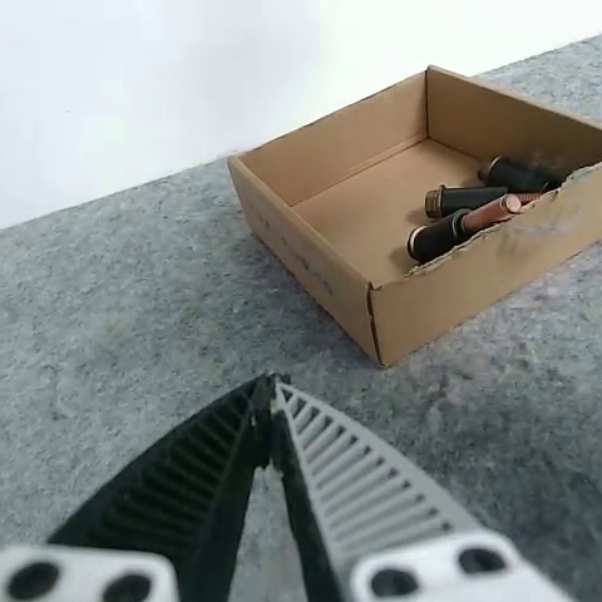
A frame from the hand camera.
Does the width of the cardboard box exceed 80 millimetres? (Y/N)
Y
